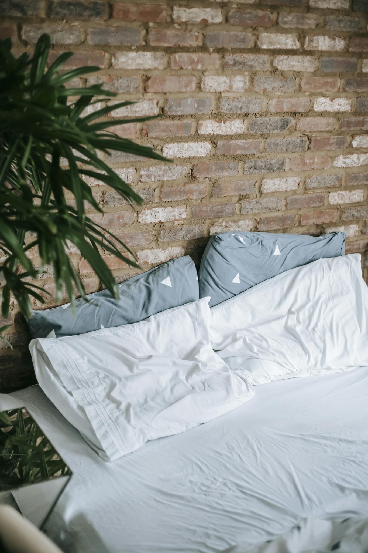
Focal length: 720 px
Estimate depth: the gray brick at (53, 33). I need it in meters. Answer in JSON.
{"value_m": 2.57}

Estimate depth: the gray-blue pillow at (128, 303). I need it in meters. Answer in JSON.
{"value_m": 2.78}

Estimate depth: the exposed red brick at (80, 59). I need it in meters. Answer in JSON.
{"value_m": 2.62}

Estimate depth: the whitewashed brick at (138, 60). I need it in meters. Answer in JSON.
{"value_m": 2.71}

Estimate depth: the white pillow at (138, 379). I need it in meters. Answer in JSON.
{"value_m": 2.54}

